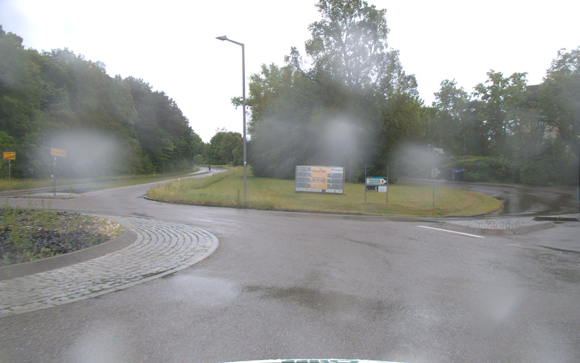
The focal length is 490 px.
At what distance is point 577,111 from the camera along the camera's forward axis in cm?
5691

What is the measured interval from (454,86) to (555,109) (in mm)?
25797

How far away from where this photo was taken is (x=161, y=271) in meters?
7.69

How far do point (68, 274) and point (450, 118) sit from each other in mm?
73785

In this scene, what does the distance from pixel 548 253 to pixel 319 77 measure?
49092 millimetres

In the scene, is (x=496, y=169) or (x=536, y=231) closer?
(x=536, y=231)

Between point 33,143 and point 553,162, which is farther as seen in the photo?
point 553,162

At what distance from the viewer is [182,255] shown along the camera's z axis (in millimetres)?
9503

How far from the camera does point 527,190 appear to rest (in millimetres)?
55339

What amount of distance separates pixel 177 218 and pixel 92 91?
70.0 meters

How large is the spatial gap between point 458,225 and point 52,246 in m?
12.2

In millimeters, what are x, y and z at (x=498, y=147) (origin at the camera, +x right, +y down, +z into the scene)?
(31934, -4590, 76257)

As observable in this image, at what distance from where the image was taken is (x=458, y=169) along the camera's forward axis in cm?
6826

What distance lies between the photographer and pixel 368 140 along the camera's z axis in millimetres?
61258

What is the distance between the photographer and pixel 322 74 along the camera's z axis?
185 feet

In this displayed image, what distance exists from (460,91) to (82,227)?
72.8 m

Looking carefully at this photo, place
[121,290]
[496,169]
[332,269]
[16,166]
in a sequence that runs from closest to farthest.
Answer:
1. [121,290]
2. [332,269]
3. [16,166]
4. [496,169]

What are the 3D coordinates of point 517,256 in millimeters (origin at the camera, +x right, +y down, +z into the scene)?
(4649, 1554, 10180)

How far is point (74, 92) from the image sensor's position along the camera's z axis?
7508cm

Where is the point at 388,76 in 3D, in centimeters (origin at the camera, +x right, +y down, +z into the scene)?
(1081, -1126, 5652)

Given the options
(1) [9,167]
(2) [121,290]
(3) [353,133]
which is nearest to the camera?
(2) [121,290]

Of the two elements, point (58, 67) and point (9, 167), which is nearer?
point (9, 167)

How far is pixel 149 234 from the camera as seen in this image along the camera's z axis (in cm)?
1291
